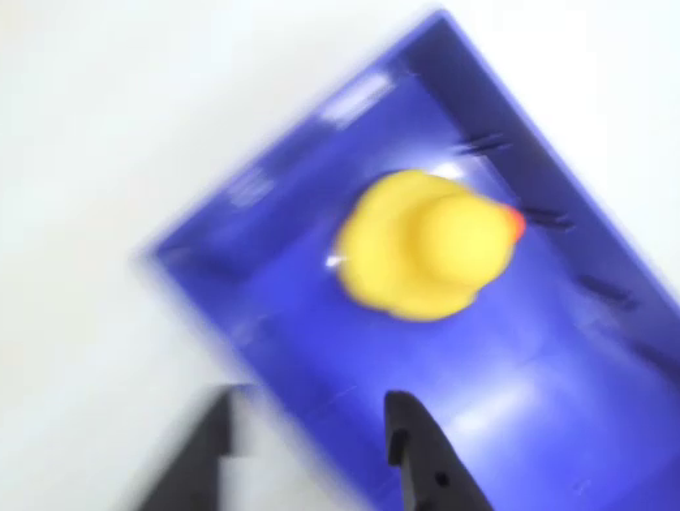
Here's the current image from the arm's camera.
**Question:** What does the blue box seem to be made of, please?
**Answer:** Smooth, shiny plastic

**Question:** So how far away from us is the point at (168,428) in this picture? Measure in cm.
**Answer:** 19.6

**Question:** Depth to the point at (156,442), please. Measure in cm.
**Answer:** 19.6

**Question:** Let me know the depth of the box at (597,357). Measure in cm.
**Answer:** 20.3

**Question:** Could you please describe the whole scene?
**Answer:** A yellow rubber duck with a reddish-orange beak sits inside an open blue box, seen from above. The box rests on a plain, whitish surface. Dark gripper fingers are visible at the bottom edge of the photo, and the image is somewhat blurry.

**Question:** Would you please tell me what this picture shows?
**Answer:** The picture shows a yellow rubber duck in an open blue box on a pale surface, with dark gripper fingers at the bottom edge.

